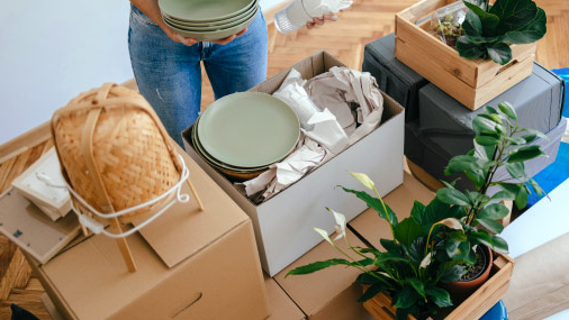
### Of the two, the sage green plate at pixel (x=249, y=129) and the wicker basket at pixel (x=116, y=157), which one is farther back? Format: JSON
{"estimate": "sage green plate"}

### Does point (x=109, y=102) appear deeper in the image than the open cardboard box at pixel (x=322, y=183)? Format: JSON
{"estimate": false}

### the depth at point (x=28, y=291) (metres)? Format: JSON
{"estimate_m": 3.28}

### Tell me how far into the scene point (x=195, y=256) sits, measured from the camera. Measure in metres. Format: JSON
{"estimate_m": 2.20}

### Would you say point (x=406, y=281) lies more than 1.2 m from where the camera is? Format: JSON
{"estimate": true}

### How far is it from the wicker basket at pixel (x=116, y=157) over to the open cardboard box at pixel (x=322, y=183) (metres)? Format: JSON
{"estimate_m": 0.64}

